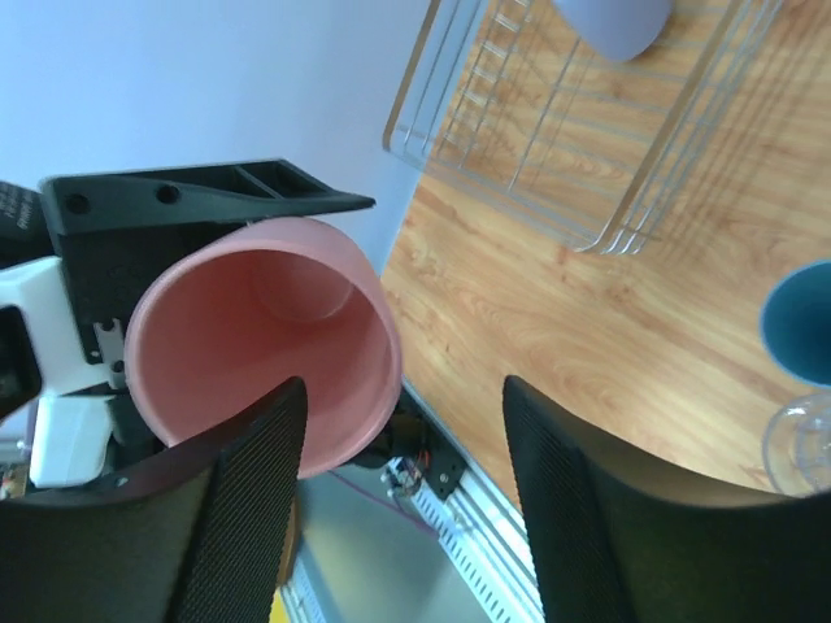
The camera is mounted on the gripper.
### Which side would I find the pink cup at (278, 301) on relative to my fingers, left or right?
left

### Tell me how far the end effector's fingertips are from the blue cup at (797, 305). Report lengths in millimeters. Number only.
313

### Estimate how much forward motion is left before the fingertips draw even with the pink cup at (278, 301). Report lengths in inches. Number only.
3

